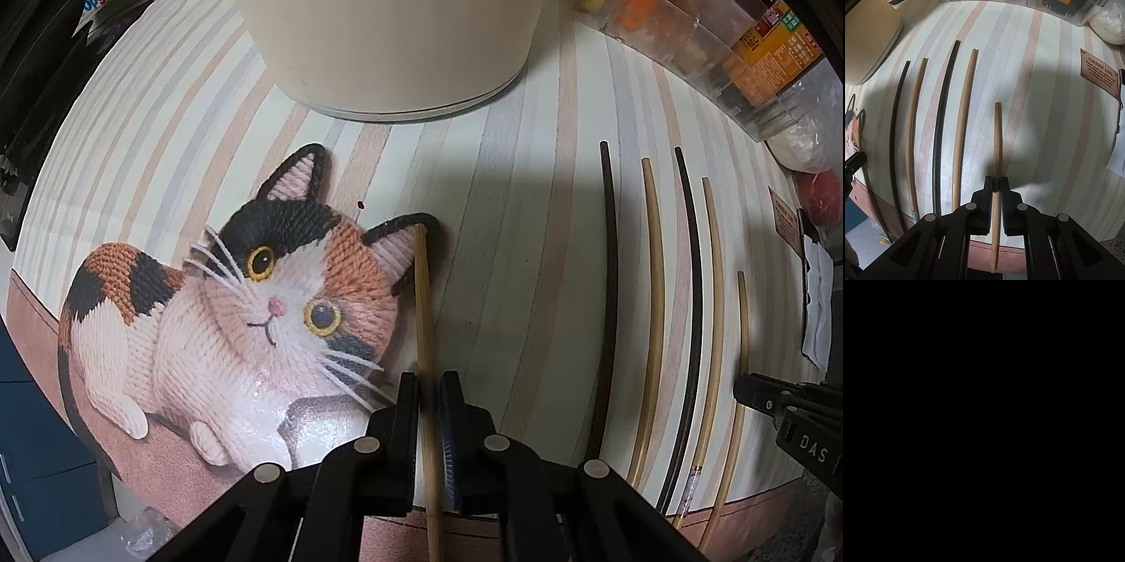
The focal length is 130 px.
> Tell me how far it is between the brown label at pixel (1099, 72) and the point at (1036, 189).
17.2 centimeters.
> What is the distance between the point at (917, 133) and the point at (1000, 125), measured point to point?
9.0 centimeters.
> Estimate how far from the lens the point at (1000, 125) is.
12.6 centimeters.
